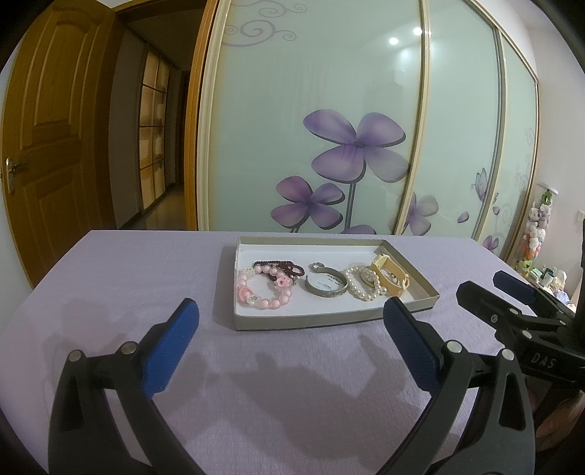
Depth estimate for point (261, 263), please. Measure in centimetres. 35.6 cm
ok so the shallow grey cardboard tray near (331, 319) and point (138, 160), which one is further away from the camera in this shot point (138, 160)
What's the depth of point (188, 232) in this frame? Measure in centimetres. 42.9 cm
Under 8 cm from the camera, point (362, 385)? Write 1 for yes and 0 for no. 0
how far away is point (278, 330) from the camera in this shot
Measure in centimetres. 24.4 cm
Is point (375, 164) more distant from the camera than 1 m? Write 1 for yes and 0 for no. 0
